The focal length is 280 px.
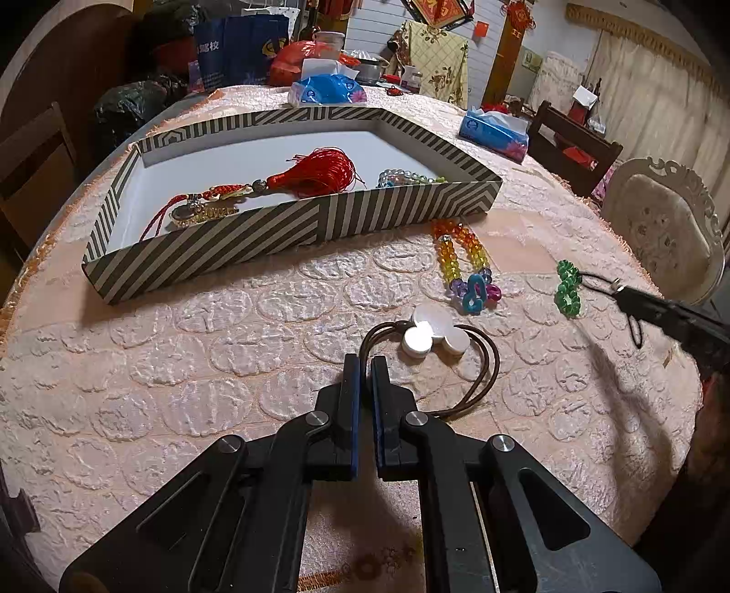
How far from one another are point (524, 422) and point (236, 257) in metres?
0.18

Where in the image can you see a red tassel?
(320, 174)

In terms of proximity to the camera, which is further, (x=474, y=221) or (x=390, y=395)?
(x=474, y=221)

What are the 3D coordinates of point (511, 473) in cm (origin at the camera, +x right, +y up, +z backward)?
(3.7, -4.3, -5.2)

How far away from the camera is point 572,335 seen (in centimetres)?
16.2

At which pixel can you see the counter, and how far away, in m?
[183, 365], 0.113 m

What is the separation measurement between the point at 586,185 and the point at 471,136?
0.57m

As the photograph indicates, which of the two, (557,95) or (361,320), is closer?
(361,320)

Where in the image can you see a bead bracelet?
[402,178]

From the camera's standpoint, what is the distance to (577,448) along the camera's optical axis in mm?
108

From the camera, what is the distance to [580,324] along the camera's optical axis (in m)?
0.17

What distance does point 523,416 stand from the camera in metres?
0.12

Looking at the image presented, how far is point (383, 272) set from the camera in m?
0.17

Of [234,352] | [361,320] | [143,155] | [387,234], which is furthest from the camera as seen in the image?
[143,155]

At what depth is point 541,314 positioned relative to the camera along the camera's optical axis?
0.555ft

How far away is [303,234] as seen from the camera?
0.543 ft

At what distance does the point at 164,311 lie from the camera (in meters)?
0.13

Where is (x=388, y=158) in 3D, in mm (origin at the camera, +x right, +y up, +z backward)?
(32, 158, -289)

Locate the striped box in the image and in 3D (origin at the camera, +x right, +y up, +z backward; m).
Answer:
[256,237], at (-0.059, 0.035, -0.149)

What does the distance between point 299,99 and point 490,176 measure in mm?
362

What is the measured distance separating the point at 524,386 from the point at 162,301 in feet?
0.69
